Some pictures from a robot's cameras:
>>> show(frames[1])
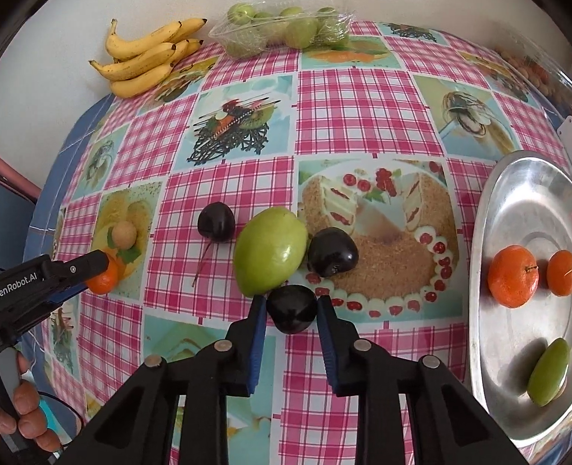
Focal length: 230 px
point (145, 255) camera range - 17.2 centimetres.
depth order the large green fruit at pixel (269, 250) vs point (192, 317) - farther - Point (192, 317).
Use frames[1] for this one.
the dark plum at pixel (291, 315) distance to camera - 11.4 centimetres.
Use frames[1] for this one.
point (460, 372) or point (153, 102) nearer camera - Point (460, 372).
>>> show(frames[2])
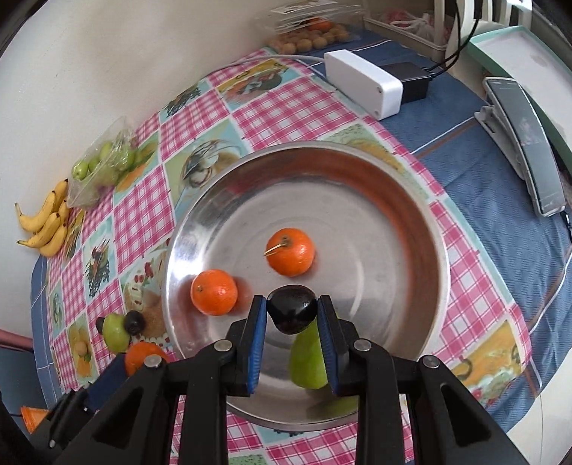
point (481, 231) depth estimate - 15.0 centimetres.
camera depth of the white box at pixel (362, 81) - 20.0 centimetres.
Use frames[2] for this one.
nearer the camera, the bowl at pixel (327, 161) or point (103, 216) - The bowl at pixel (327, 161).
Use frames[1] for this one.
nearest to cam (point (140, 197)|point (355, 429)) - Point (355, 429).
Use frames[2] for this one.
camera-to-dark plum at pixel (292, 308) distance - 11.4 centimetres.
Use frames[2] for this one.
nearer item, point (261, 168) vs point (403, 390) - Point (403, 390).
